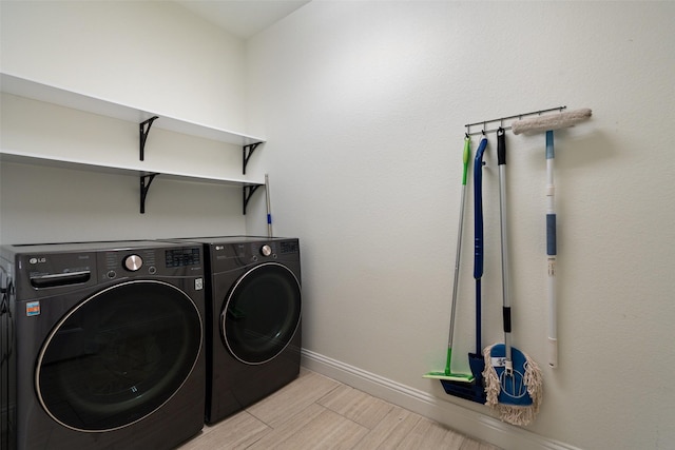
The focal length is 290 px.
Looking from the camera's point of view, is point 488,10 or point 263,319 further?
point 263,319

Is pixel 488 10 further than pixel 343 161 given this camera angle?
No

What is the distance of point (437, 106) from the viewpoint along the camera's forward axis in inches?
55.7

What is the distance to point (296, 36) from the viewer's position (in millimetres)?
2006

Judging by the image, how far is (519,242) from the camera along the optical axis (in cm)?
122

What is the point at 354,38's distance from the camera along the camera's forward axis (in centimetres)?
171

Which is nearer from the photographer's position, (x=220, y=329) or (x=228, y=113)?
(x=220, y=329)

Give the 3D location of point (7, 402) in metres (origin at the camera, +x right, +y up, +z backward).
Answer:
(-1.23, -0.66, -1.08)

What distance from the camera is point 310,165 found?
6.33ft

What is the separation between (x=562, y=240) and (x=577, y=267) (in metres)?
0.11

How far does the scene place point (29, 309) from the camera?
894 mm

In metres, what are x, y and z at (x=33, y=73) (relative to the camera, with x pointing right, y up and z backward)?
(-1.51, 0.76, -1.43)

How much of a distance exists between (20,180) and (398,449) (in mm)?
2151

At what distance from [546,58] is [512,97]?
0.57 ft

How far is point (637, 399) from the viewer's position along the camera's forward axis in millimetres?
1009

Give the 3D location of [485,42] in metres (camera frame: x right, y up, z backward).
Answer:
(0.66, 0.81, -1.29)

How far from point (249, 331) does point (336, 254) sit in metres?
0.66

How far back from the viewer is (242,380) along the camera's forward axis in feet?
4.91

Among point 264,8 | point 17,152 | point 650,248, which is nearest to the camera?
point 650,248

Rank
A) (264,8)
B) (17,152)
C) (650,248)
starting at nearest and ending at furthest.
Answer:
(650,248) < (17,152) < (264,8)

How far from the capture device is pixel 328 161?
184cm

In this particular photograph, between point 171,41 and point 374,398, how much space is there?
8.58 ft

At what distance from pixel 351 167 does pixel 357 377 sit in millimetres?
1258
